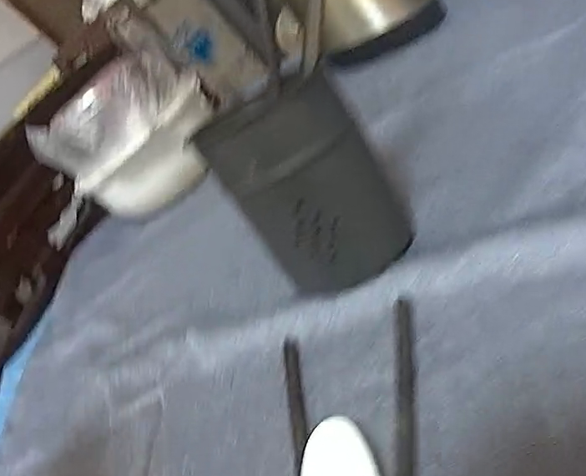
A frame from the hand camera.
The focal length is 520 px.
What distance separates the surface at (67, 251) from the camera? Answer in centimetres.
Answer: That's 69.9 cm.
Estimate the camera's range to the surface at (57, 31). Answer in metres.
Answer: About 2.384 m from the camera.
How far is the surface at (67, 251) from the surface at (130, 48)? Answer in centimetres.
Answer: ~113.1 cm
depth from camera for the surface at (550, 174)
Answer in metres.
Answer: It's roughly 0.244 m from the lens.
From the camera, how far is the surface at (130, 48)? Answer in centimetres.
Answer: About 159.0 cm.
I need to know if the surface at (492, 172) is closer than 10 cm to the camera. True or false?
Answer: False.
